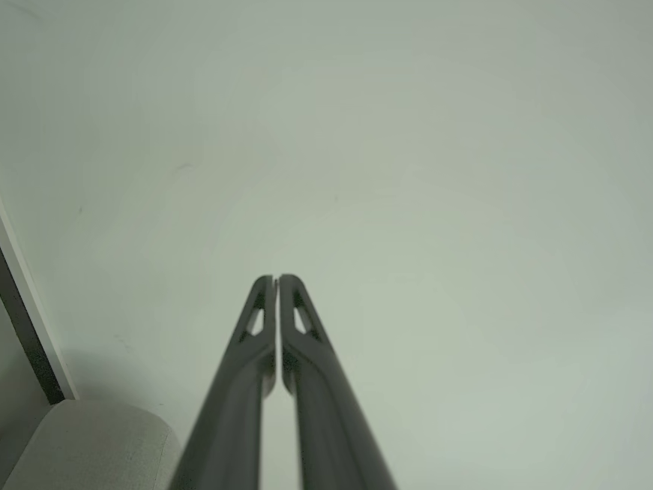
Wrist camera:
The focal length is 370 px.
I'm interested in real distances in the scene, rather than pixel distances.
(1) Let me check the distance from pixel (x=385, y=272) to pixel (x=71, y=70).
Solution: 581 millimetres
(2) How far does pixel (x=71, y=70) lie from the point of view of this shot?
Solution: 448 millimetres
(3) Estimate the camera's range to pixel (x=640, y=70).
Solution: 572 millimetres
